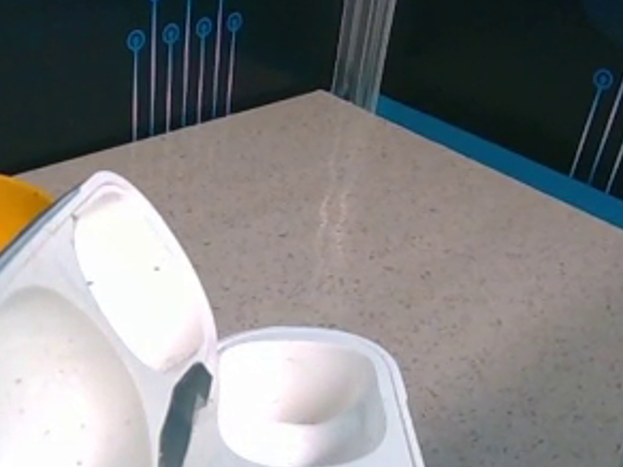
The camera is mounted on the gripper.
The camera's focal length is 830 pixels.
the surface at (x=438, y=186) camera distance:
28.0 inches
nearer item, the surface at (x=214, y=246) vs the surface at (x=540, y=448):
the surface at (x=540, y=448)
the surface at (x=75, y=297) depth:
2.7 inches
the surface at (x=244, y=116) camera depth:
31.1 inches
